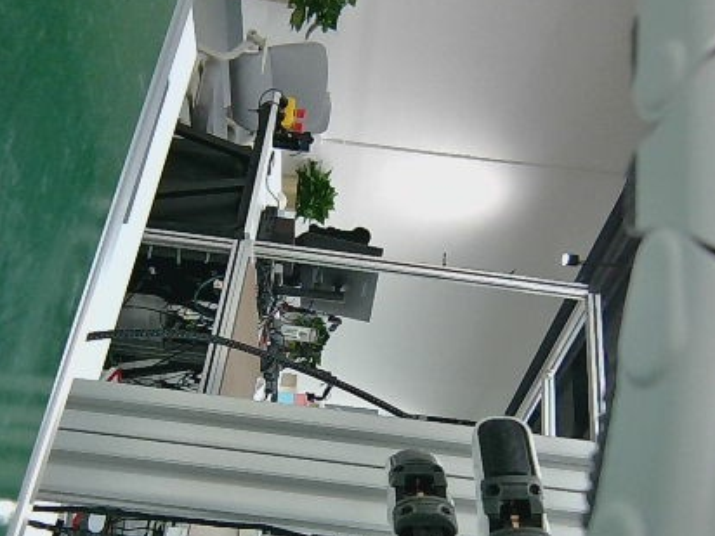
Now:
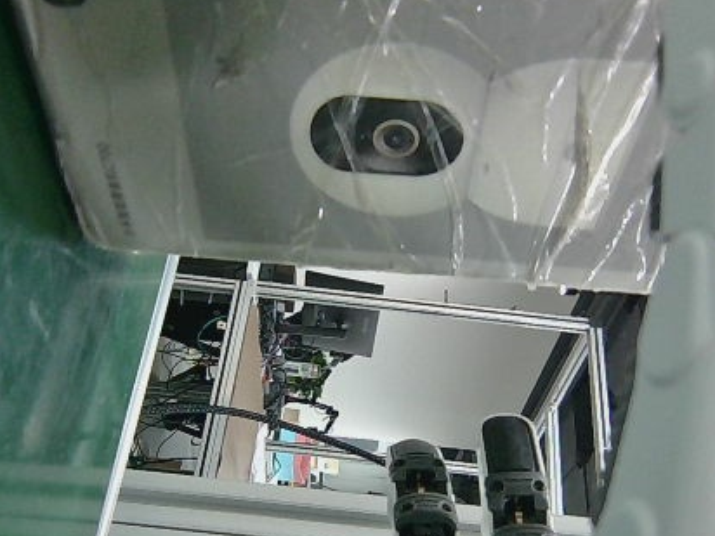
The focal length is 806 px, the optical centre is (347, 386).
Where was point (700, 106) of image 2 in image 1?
moved
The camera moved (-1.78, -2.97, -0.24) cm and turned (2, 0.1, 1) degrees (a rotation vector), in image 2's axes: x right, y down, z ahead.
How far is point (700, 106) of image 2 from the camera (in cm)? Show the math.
Match in image 1: it moved, so can't triangulate
Depth by eye ≈ 9.6 cm
